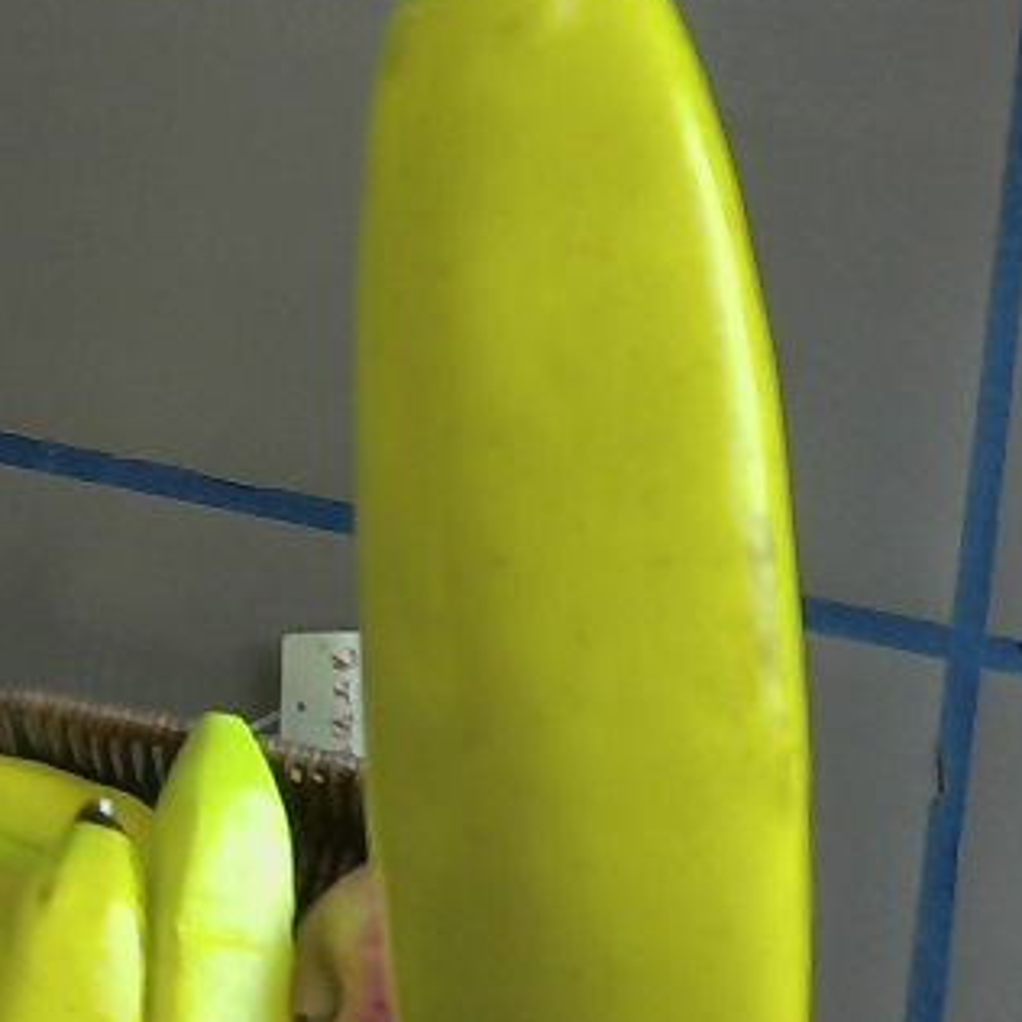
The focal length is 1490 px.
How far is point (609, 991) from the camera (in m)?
0.107
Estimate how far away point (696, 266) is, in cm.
11.3
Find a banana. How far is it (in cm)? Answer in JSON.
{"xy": [574, 519], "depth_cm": 10.8}
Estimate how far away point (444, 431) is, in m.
0.112
